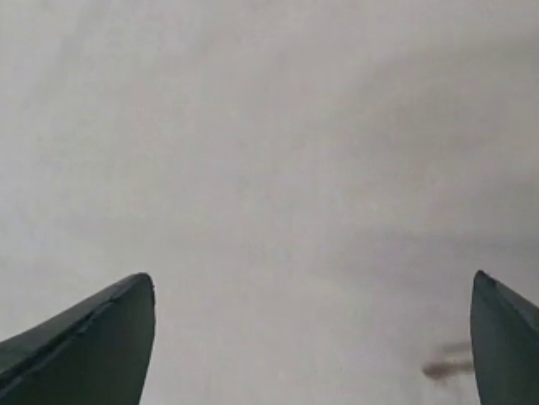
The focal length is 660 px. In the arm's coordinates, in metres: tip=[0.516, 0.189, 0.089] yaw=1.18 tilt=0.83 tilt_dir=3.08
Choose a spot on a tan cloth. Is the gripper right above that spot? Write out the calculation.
Tan cloth: pixel (309, 128)
Where the gripper would land: (390, 245)
Error right in the picture ≈ -0.026 m
Error up in the picture ≈ 0.038 m
Picture right, in the arm's axes = (cos(yaw), sin(yaw)) = (cos(1.18), sin(1.18)) = (0.381, 0.925)
Picture up, in the arm's axes = (-sin(yaw), cos(yaw)) = (-0.925, 0.381)
Move = error right × picture right + error up × picture up = -0.026 × (0.381, 0.925) + 0.038 × (-0.925, 0.381) = (-0.045, -0.010) m
Target = tip + move = (0.516, 0.189) + (-0.045, -0.010) = (0.471, 0.179) m
Length of the move = √((-0.045)² + (-0.010)²) = 0.046 m
Lined up (within 0.02 m)? 0.046 ≥ 0.02, so no
